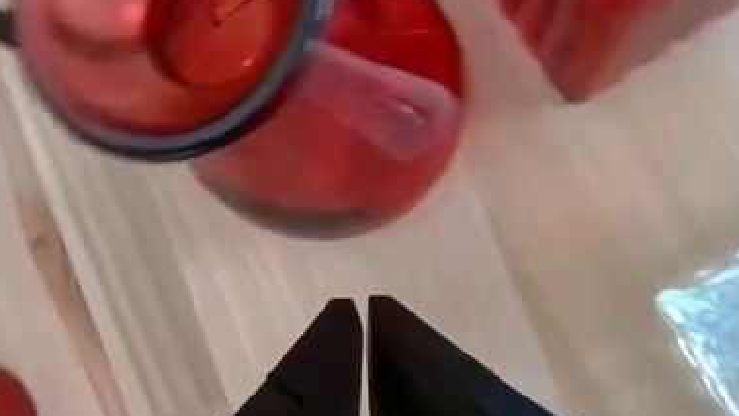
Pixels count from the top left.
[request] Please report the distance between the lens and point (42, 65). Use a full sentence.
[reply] Point (42, 65) has a depth from the camera of 7.3 cm.
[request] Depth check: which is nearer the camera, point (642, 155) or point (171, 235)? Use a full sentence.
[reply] Comparing point (642, 155) and point (171, 235), the smaller distance from the camera belongs to point (642, 155).
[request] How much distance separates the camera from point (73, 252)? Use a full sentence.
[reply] The estimated depth of point (73, 252) from the camera is 23.8 cm.
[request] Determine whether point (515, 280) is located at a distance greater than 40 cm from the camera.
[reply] no
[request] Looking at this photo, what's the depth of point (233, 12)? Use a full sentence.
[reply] The image puts point (233, 12) at a depth of 8.5 cm.
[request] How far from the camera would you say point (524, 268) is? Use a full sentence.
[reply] Point (524, 268) is at a depth of 16.7 cm.
